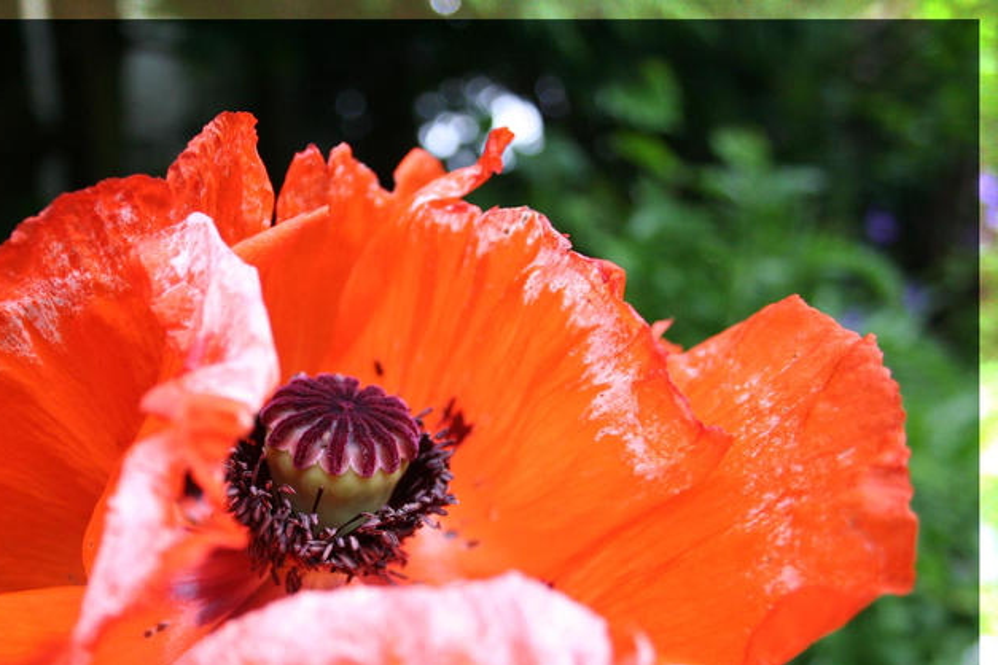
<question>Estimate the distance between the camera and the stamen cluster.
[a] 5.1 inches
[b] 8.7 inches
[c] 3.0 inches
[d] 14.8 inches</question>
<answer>b</answer>
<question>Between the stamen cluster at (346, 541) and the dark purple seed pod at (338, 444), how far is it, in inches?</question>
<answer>0.6 inches</answer>
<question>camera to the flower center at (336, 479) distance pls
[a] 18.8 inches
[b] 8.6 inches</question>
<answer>b</answer>
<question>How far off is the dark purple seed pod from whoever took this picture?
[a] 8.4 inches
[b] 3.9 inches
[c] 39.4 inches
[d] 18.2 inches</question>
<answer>a</answer>
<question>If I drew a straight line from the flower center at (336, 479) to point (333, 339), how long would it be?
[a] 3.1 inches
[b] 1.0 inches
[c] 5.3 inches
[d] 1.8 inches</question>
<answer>b</answer>
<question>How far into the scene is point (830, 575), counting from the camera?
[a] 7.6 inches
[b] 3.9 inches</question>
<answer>a</answer>
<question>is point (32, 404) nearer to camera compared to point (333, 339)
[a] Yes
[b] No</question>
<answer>a</answer>
